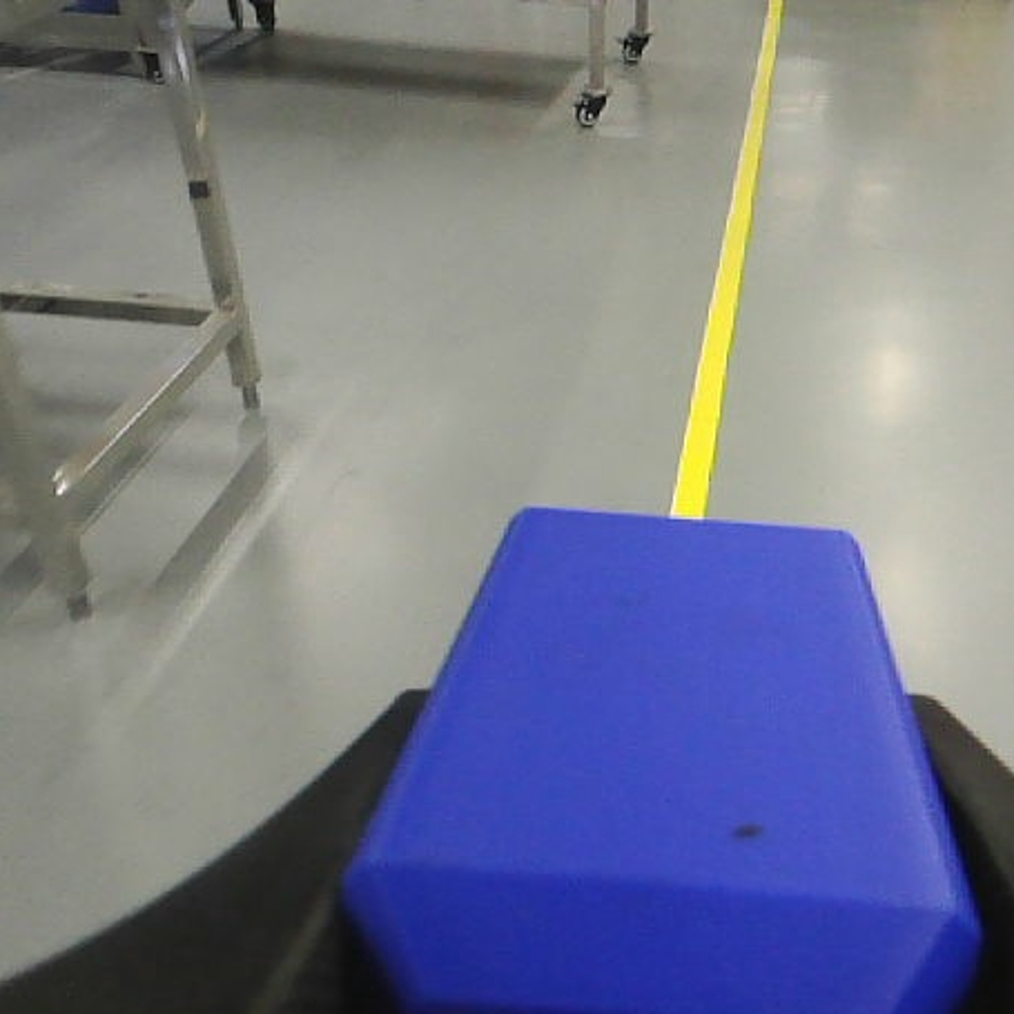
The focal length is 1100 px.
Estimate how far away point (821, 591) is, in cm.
12.6
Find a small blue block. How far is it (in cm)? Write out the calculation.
Position in the image: (660, 847)
Endpoints: (388, 790), (937, 790)
Size in the image = 937 - 388 = 549 px
Physical size ≈ 4.5 cm
Depth = focal length * physical size / size in the image = 1100 * 4.5 / 549 = 9.0 cm
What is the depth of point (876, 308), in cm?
243.9
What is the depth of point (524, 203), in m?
2.851
